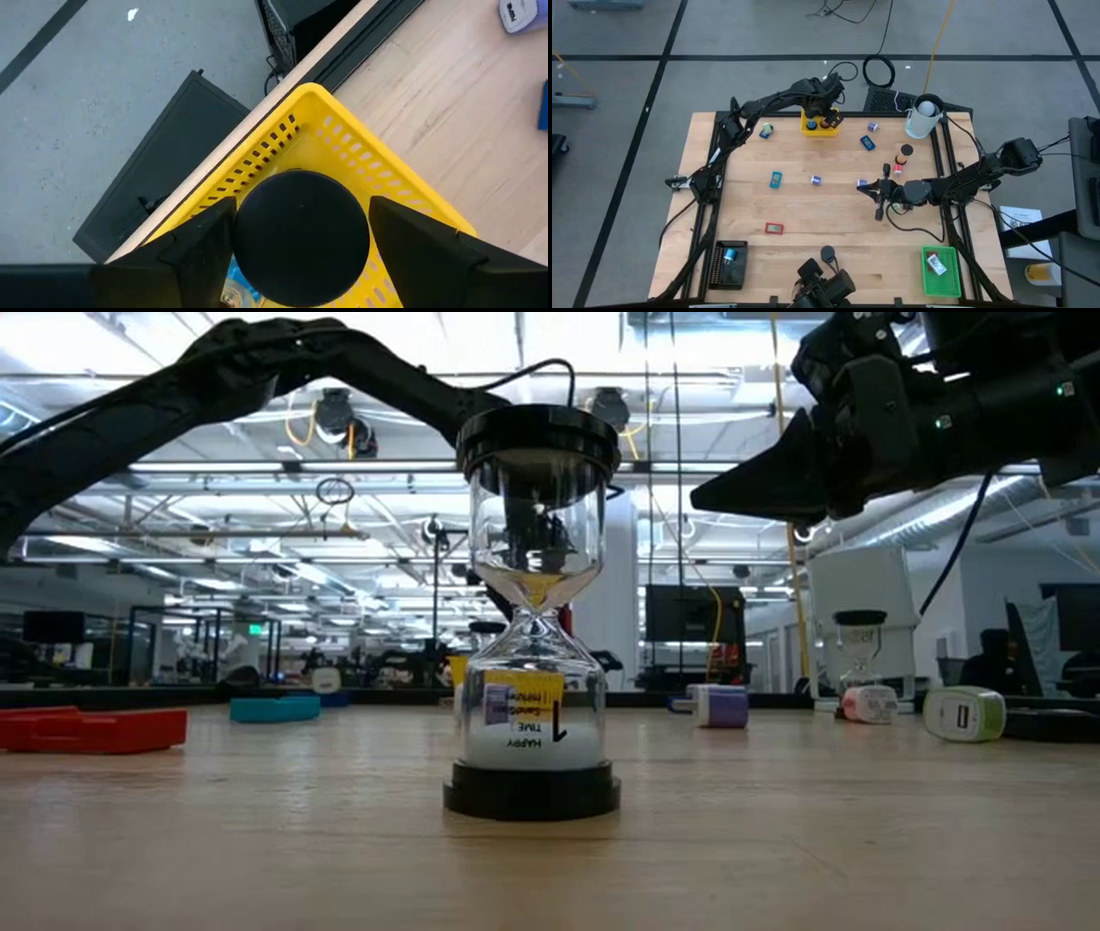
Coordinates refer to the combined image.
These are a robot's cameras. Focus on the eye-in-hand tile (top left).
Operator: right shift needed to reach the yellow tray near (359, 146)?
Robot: yes
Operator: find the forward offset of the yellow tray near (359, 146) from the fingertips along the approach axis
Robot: Along the gripper's pointing direction, the yellow tray near (359, 146) lies ahead of the fingertips by 3.7 cm.
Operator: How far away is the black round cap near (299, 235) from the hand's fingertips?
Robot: Straight-line range from the fingertips to the black round cap near (299, 235): 2.4 cm.
